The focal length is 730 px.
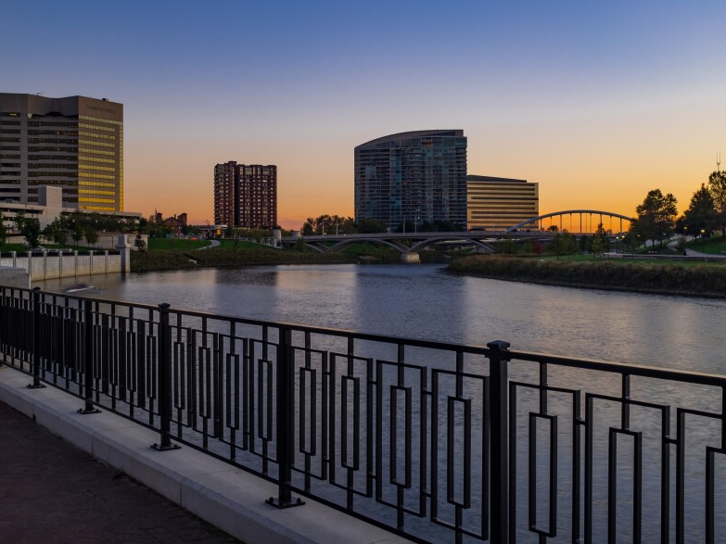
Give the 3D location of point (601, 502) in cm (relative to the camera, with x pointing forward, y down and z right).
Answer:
(837, 266, 275)

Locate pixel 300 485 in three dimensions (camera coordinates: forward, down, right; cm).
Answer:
(835, 245, -72)

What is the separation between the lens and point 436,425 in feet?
13.1

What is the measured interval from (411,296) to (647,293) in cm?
1628

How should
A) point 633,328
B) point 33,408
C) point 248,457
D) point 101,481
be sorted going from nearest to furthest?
point 101,481
point 33,408
point 248,457
point 633,328

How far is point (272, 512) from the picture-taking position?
4.53m

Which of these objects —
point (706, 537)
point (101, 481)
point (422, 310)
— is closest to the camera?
point (706, 537)

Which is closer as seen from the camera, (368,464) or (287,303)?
(368,464)

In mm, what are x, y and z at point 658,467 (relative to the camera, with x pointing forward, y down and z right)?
(9551, 2572, 3889)

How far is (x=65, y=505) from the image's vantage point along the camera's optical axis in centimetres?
512

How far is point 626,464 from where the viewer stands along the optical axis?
32.4ft

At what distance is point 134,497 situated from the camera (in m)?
5.35

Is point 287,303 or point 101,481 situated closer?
point 101,481

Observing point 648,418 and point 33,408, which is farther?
point 648,418

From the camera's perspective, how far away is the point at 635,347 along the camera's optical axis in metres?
23.9

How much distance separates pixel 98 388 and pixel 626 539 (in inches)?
216

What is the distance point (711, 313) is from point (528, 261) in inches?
1543

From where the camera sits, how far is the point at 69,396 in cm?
809

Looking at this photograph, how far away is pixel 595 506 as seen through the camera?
8.34m

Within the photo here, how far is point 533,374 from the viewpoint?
17107mm

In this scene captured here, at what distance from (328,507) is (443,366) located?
12.9 m

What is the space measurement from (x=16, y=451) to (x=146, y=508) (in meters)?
2.07

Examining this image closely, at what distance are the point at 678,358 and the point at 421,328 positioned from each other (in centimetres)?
1069
